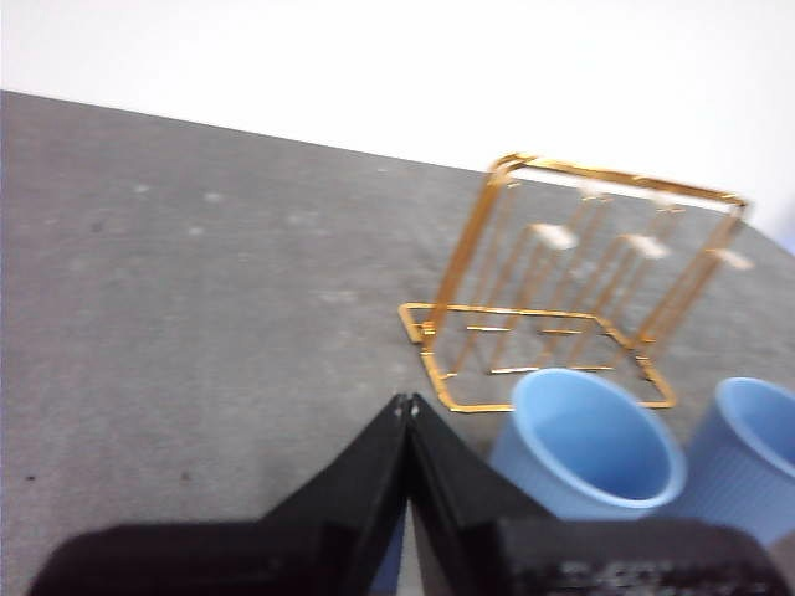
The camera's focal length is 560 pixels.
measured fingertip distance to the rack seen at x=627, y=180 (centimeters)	32.8
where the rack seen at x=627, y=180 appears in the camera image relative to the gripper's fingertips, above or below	above
